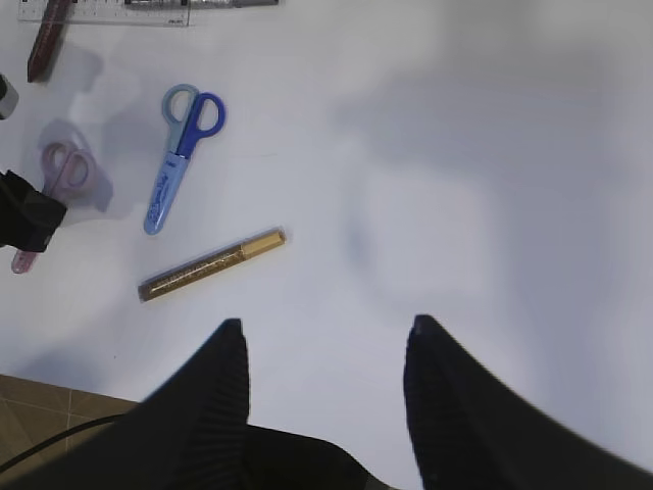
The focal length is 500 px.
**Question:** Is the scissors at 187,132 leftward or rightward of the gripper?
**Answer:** Left

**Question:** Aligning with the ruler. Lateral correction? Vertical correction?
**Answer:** 172 mm left, 58 mm up

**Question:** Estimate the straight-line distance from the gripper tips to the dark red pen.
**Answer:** About 425 mm

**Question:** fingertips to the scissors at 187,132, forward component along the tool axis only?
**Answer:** About 299 mm

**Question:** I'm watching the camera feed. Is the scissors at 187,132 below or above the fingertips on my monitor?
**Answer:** Above

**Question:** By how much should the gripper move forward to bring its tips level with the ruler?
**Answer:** About 358 mm

